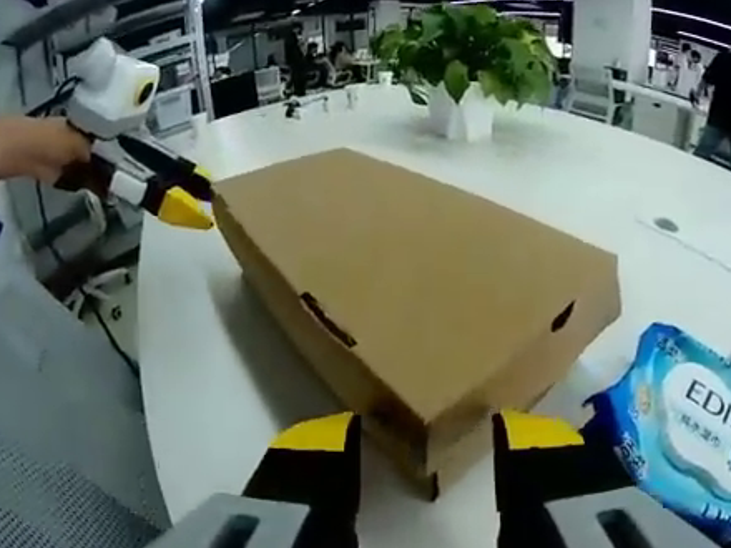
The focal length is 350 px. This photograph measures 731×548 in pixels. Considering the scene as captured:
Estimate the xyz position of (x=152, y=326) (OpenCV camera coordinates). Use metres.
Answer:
(-0.221, 0.054, 0.309)

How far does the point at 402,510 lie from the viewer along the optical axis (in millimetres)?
158

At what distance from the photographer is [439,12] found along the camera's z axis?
493mm

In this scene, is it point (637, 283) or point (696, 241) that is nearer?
point (637, 283)

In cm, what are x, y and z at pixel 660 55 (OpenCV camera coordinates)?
(448.1, -352.8, 320.7)

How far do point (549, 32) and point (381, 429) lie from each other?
6.540 metres

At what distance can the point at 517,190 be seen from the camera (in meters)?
0.451

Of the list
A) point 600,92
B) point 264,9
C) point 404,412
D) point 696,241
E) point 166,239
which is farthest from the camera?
point 264,9

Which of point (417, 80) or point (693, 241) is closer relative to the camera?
point (693, 241)

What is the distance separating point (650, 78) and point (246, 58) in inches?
271.45

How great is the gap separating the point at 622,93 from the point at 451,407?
3483 mm

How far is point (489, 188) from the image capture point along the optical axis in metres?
0.464

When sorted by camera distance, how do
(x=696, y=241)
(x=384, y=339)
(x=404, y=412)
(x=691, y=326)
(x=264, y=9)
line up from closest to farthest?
(x=404, y=412) < (x=384, y=339) < (x=691, y=326) < (x=696, y=241) < (x=264, y=9)

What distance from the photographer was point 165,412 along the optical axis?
0.225 m

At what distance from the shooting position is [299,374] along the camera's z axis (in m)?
0.246

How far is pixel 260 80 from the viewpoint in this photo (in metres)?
4.665

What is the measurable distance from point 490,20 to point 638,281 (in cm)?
52.2

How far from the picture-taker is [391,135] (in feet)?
2.415

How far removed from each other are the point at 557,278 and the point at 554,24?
256.78 inches

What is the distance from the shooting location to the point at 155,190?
0.798 feet

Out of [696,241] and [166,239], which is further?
[166,239]

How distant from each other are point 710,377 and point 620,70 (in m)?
5.445

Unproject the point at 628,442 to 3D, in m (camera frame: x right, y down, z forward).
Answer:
(0.127, 0.088, 0.124)
